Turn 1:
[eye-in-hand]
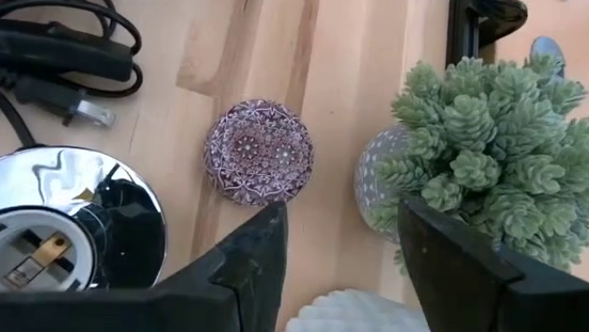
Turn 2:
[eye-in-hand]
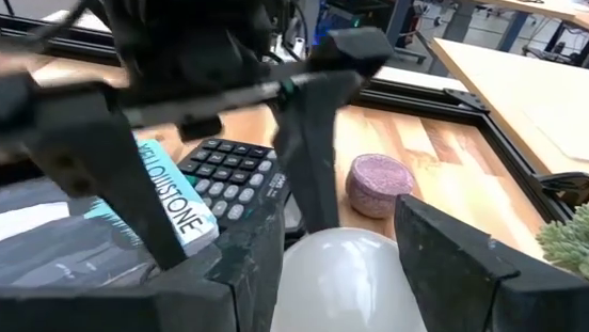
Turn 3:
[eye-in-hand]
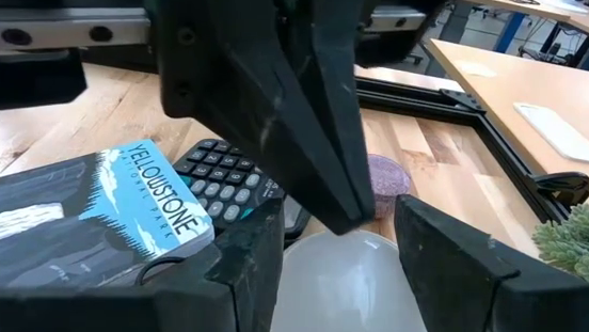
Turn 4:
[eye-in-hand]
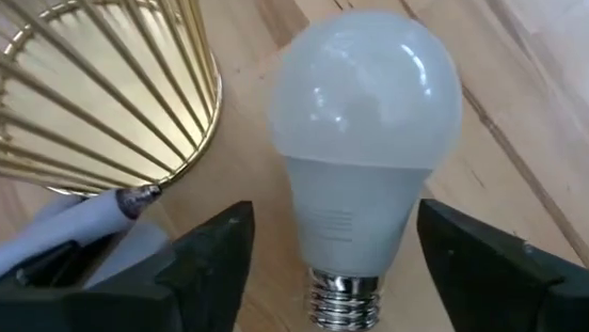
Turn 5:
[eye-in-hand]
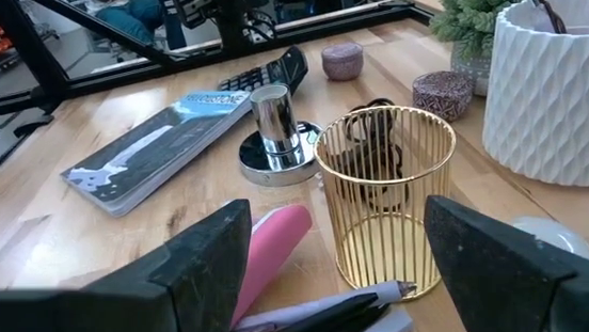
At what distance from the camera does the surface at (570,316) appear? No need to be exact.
2 inches

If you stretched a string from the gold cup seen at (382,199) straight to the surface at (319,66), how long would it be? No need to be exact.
17 inches

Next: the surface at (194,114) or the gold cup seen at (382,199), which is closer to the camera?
the gold cup seen at (382,199)

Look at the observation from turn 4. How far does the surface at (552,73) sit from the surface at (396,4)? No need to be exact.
3 inches

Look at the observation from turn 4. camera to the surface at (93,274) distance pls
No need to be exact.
4 inches

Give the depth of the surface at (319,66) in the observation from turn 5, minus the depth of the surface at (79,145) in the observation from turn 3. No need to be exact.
11 inches

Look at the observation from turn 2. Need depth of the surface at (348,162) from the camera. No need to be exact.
14 inches

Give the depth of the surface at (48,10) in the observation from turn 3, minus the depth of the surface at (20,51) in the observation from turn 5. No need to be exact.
-21 inches

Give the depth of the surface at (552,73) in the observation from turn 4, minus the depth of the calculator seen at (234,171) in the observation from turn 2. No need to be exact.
-4 inches

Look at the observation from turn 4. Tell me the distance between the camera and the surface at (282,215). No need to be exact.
5 inches

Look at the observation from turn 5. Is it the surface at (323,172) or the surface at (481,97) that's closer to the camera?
the surface at (323,172)

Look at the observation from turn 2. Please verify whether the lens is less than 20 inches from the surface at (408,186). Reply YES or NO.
YES

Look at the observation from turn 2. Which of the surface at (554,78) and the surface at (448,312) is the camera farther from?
the surface at (554,78)

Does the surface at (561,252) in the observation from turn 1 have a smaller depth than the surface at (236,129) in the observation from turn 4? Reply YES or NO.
NO

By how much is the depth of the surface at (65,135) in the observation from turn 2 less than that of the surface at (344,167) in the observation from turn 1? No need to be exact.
6 inches

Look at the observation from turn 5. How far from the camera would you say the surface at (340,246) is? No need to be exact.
9 inches

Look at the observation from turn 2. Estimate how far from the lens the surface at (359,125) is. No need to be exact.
16 inches

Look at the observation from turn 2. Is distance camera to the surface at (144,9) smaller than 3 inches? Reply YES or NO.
NO

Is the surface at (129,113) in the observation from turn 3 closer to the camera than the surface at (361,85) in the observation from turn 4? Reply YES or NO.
NO

